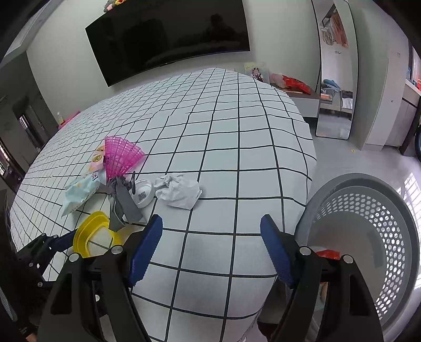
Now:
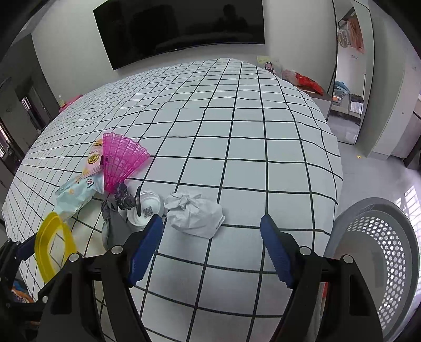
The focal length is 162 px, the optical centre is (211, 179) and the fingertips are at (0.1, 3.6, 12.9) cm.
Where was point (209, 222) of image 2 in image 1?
[188, 194]
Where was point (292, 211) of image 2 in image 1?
[261, 183]
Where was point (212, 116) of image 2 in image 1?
[195, 119]
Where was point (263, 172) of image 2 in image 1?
[235, 157]
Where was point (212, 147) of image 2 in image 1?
[194, 142]
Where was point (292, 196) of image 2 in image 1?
[261, 172]
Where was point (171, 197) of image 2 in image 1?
[159, 179]
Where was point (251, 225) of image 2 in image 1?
[224, 196]
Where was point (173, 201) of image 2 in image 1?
[160, 182]
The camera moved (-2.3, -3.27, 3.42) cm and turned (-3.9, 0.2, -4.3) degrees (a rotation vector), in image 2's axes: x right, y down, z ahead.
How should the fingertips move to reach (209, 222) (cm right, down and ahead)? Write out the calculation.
Same point in image 1: (188, 194)
Lens distortion: small
With the camera's turn undone = (188, 194) rotated by (3.9, -0.2, 4.3) degrees = (187, 181)
Parallax in y = 181 - 222 = -41 px
Pixels from centre = 181 - 179 = 2 px
Depth = (focal length * move down - pixels from centre * move ahead) / parallax = (162 * (-3.27) - 2 * 3.42) / (-41) = (-529.74 - 6.84) / (-41) = -536.58 / (-41) = 13.1 cm
Right of the camera = (x - centre x) * depth / focal length = (209 - 211) * 13.1 / 162 = -0.2 cm
Down from the camera = (y - centre y) * depth / focal length = (222 - 179) * 13.1 / 162 = 3.5 cm
Offset = (right, down, depth) - fingertips = (-0.2, 3.5, 13.1) - (0.1, 3.6, 12.9) = (-0.3, -0.1, 0.2) cm
Is that point where the fingertips would close? yes
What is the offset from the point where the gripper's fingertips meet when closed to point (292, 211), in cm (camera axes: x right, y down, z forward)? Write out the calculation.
Same point in image 1: (261, 183)
Lens distortion: too large to triangulate
Estimated depth ≈ 13.6 cm
Right of the camera ≈ 7.6 cm
Down from the camera ≈ 3.0 cm
Offset = (right, down, depth) - fingertips = (7.6, 3.0, 13.6) - (0.1, 3.6, 12.9) = (7.5, -0.6, 0.7) cm
Is that point where the fingertips would close? no
